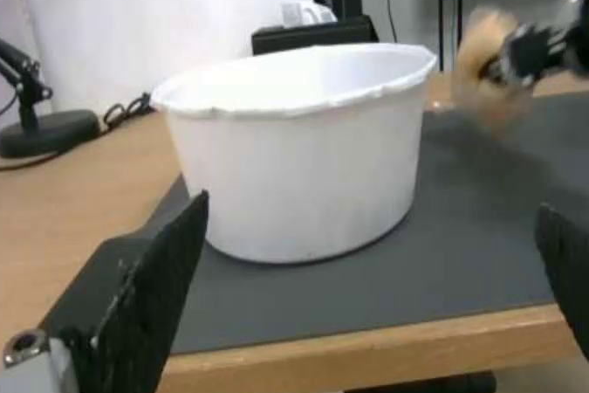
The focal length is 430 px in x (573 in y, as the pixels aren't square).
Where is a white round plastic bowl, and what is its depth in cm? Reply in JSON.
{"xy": [298, 140], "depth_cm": 27.9}
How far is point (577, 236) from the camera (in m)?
0.108
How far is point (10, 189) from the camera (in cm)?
53.7
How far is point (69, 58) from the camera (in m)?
0.843
